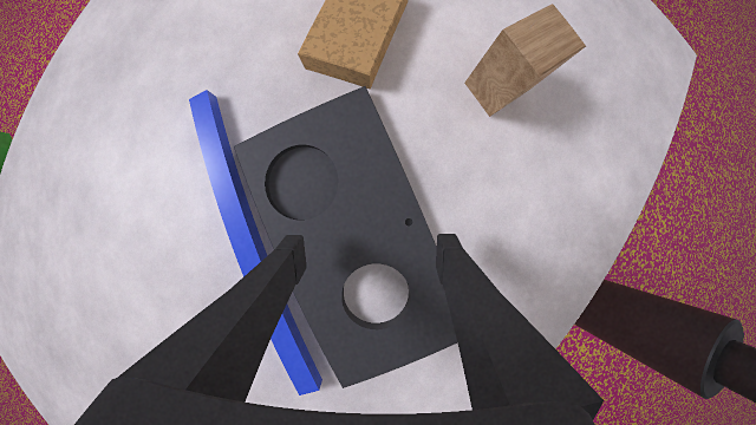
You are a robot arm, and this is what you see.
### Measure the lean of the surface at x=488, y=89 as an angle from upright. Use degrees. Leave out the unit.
0

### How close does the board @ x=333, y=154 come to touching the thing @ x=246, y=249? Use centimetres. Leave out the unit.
0.6

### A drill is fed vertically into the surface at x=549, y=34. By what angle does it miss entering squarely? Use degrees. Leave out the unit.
0

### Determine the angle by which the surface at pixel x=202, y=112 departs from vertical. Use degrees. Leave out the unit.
90

